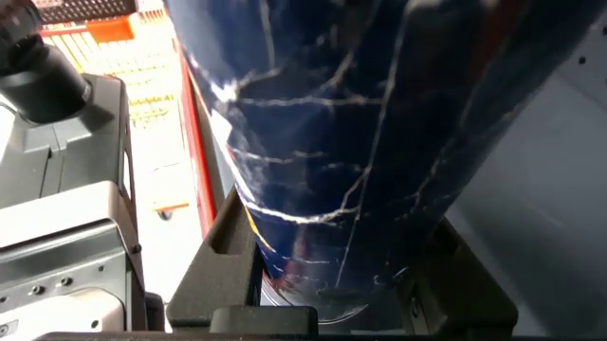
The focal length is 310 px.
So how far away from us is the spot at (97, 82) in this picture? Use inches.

approximately 17.0 inches

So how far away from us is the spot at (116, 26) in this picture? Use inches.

approximately 23.6 inches

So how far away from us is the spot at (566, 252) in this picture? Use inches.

approximately 7.1 inches

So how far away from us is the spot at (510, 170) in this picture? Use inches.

approximately 8.5 inches

